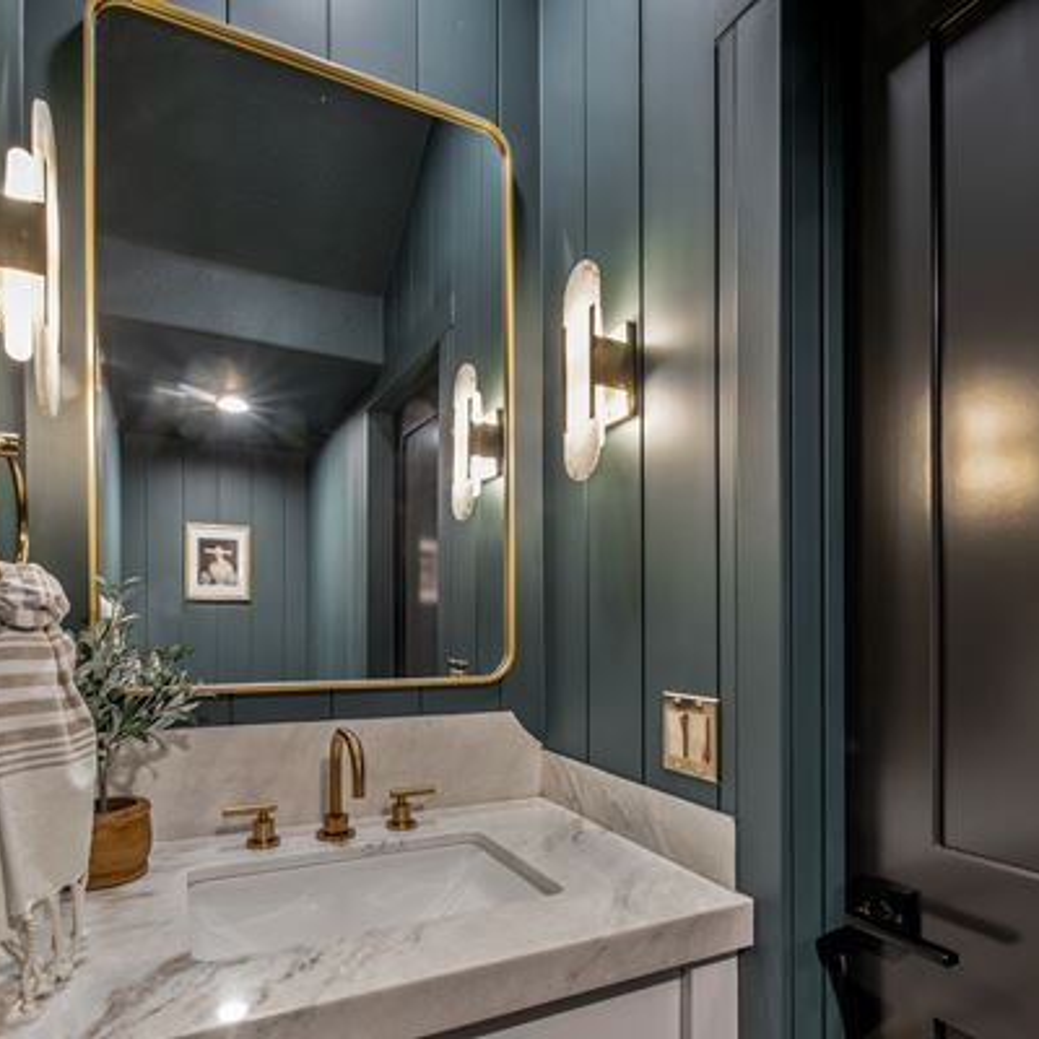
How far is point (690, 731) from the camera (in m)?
1.134
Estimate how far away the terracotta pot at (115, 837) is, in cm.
105.2
